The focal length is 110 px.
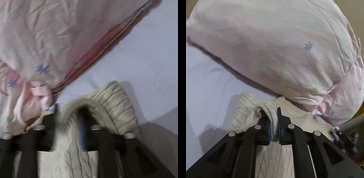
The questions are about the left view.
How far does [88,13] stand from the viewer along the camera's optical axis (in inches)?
4.15

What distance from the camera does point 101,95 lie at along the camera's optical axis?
125mm

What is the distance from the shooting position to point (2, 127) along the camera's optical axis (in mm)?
276

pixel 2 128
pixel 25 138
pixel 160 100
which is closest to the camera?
pixel 25 138

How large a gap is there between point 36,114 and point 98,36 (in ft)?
0.787

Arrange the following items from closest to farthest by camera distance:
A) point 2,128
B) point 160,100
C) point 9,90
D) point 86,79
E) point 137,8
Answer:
point 160,100
point 137,8
point 86,79
point 9,90
point 2,128

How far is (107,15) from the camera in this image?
11.4 centimetres

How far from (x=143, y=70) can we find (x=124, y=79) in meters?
0.028

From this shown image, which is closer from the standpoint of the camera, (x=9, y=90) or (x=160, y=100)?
(x=160, y=100)

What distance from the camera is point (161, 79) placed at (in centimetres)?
9.8

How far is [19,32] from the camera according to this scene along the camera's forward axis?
10.8 centimetres

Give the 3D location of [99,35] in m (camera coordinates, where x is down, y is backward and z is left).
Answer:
(-0.072, -0.138, -0.017)

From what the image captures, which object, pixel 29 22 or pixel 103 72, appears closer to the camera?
pixel 29 22

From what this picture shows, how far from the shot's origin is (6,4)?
73mm

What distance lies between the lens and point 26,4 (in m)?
0.081

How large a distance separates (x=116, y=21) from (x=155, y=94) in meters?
0.104

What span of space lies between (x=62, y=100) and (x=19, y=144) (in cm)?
15.2

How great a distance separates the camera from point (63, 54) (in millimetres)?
144

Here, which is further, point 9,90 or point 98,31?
point 9,90

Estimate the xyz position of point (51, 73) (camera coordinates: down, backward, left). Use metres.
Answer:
(-0.025, -0.173, 0.063)

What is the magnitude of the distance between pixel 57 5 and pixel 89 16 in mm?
41

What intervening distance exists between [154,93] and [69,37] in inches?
4.70

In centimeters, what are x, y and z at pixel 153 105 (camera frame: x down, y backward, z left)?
(1.8, -9.9, -6.8)
